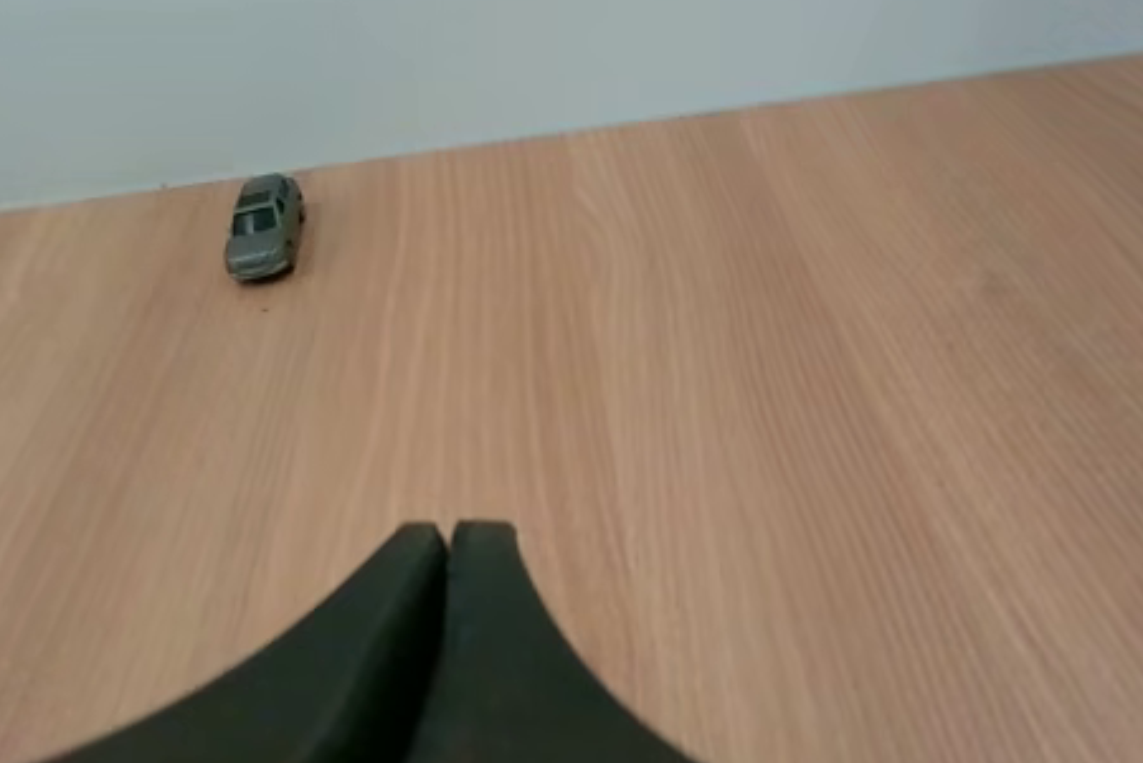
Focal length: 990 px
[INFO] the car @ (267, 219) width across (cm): 2.8
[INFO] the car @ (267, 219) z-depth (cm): 41.2
